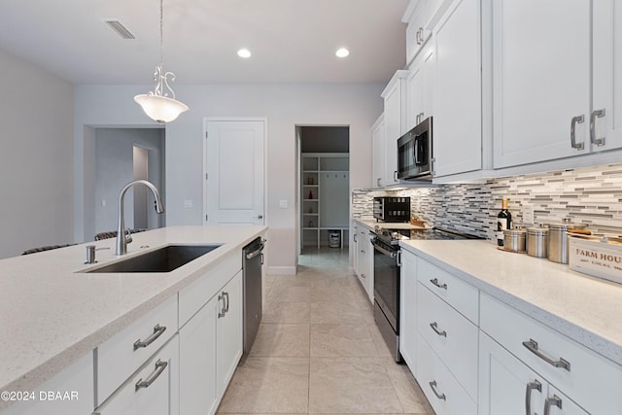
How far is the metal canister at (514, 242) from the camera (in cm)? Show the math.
Edge pixels: (514, 229), (514, 252)
Actual size ~ 11.5 cm
Apparent size = 252 - 229 = 23 px
Focal length ~ 290 px
Depth = focal length * actual size / apparent size = 290 * 11.5 / 23 = 145.0 cm
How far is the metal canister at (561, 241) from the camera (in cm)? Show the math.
Edge pixels: (565, 223), (565, 264)
Actual size ~ 17.3 cm
Apparent size = 264 - 223 = 41 px
Depth = focal length * actual size / apparent size = 290 * 17.3 / 41 = 122.4 cm
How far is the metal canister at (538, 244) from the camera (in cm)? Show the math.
Edge pixels: (536, 227), (536, 257)
Actual size ~ 14.1 cm
Apparent size = 257 - 227 = 30 px
Depth = focal length * actual size / apparent size = 290 * 14.1 / 30 = 136.3 cm
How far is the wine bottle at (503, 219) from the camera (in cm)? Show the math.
Edge pixels: (504, 197), (502, 246)
Actual size ~ 28.0 cm
Apparent size = sqrt((504 - 502)**2 + (246 - 197)**2) = 49 px
Depth = focal length * actual size / apparent size = 290 * 28.0 / 49 = 165.7 cm
